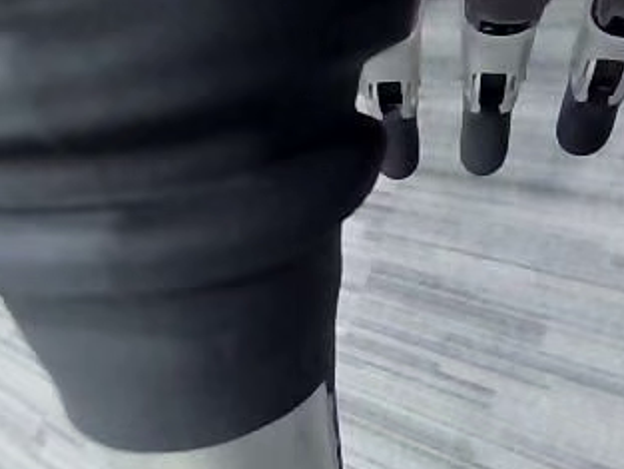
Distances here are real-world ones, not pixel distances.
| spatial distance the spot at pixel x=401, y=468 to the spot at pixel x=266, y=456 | 0.618 m |
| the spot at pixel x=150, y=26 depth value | 0.041 m |
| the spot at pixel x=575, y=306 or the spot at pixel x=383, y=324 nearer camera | the spot at pixel x=575, y=306 |
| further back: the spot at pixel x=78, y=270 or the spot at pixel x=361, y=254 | the spot at pixel x=361, y=254 |
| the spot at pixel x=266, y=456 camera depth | 0.061 m |
